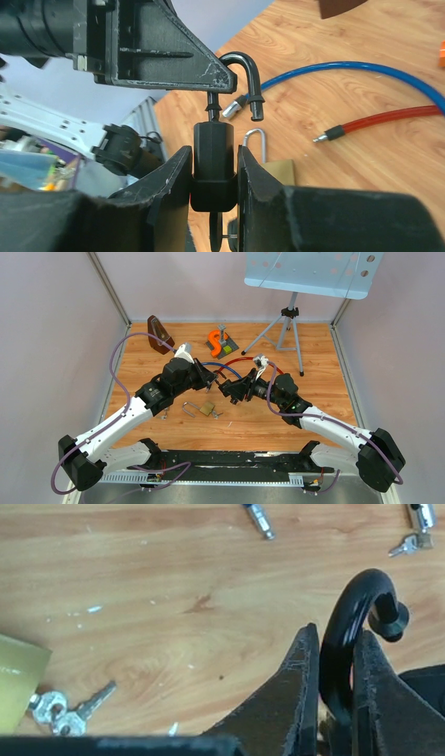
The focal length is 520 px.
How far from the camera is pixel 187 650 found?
38.8cm

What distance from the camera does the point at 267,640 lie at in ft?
1.39

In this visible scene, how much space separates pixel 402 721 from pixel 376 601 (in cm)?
6.0

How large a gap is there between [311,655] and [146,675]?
0.870ft

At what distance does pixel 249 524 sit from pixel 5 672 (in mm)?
193

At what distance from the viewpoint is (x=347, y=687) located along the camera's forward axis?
0.13m

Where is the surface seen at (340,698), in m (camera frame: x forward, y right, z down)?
(0.127, 0.029, 0.017)

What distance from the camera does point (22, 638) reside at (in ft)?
1.10

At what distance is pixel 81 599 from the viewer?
0.35 metres

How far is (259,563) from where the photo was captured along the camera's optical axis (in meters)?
0.42

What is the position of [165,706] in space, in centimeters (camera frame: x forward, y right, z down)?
(38.3, -3.7, 5.2)

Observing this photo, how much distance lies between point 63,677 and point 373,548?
0.29 metres

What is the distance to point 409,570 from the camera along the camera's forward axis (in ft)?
1.68

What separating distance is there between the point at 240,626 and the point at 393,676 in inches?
12.12

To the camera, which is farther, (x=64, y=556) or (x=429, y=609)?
(x=429, y=609)

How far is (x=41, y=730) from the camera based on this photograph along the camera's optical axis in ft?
1.12

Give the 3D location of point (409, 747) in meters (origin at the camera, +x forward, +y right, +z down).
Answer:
(0.070, 0.026, 0.016)

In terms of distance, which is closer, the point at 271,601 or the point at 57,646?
the point at 57,646

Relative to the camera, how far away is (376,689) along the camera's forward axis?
0.317ft

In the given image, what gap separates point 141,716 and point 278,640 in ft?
0.40

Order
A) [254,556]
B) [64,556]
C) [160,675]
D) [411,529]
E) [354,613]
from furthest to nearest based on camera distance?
[411,529] → [254,556] → [160,675] → [64,556] → [354,613]

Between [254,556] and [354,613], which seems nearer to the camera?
[354,613]

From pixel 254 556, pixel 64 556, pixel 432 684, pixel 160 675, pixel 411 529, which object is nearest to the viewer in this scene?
pixel 432 684
